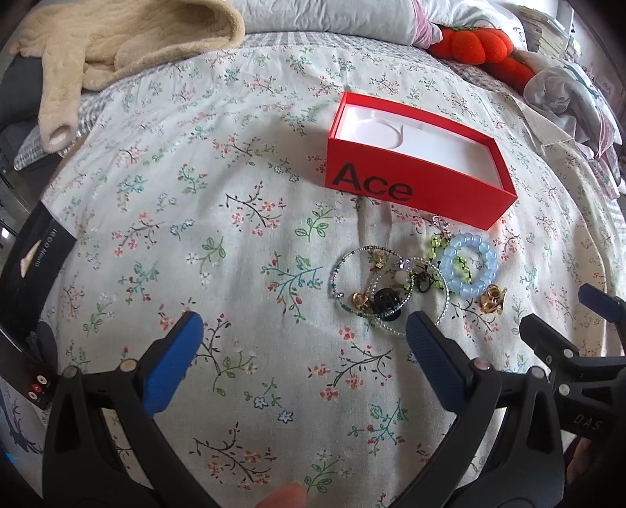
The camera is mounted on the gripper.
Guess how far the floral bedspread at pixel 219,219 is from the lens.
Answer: around 19.5 cm
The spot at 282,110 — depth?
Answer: around 29.6 cm
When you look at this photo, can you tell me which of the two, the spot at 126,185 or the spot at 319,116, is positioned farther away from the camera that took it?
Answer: the spot at 319,116
